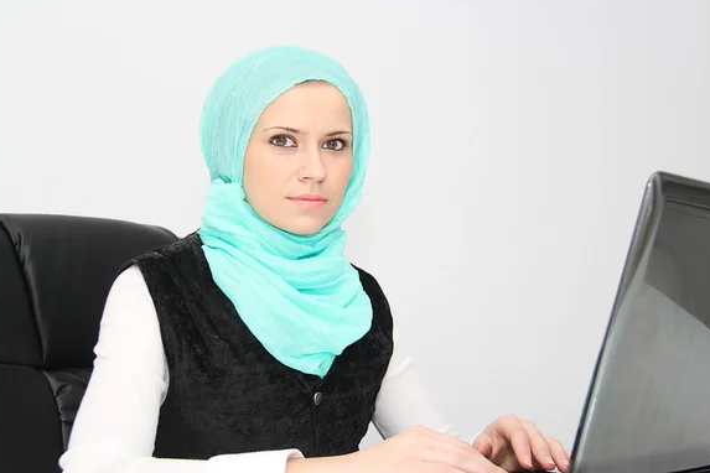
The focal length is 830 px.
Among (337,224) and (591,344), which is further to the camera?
(591,344)

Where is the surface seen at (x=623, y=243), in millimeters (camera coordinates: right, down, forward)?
(770, 20, 2387)

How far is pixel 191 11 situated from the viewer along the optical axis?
1.77 meters

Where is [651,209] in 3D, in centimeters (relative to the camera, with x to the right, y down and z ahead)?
(21, -2, 59)

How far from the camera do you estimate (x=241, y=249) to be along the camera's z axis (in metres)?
1.25

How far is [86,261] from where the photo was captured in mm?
1238

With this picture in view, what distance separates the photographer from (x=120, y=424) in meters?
0.99

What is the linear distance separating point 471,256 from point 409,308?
0.74 ft

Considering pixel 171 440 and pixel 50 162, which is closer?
pixel 171 440

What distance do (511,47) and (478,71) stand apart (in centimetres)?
13

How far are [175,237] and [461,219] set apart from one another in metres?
0.95

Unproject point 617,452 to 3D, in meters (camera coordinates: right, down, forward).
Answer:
(0.20, 0.17, 0.65)

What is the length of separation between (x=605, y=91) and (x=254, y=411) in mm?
1583

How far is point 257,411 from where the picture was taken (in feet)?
3.89

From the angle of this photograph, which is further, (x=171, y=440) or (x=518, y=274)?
(x=518, y=274)

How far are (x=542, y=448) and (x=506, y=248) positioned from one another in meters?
1.21

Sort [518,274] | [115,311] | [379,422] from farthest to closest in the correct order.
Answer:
[518,274], [379,422], [115,311]

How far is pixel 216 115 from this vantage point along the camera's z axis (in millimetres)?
1261

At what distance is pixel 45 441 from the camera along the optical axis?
1.11 meters

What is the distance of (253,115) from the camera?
1.19 meters

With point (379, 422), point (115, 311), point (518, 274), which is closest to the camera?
point (115, 311)

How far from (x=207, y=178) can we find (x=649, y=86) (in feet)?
4.50

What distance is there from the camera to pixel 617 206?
7.79 feet
